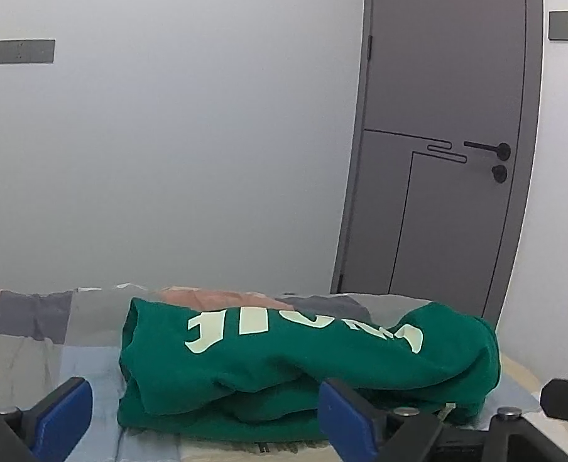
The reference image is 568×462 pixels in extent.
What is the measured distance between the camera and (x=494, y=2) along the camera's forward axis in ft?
4.160

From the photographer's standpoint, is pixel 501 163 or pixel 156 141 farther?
pixel 156 141

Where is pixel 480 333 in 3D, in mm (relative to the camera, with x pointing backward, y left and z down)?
(-595, -274, 131)

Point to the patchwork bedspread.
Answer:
(6,365)

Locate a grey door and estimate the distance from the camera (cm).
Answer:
(445,121), 153.0 cm

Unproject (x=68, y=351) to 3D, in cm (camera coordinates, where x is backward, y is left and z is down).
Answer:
(-63.6, 32.0, 17.8)

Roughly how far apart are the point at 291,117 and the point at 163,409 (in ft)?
5.130

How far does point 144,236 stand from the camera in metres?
1.759

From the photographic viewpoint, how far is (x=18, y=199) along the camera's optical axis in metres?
1.532

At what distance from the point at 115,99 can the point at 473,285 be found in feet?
4.531

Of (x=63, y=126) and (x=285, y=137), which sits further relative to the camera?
(x=285, y=137)

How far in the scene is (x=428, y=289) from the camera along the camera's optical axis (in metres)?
1.592

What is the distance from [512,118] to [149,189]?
1.292 metres

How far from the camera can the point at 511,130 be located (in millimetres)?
1272

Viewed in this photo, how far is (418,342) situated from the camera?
2.020 feet

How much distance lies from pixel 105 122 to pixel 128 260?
1.773 ft

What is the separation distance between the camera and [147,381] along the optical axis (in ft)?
1.537

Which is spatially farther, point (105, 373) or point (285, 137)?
point (285, 137)

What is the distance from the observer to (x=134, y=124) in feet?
5.400
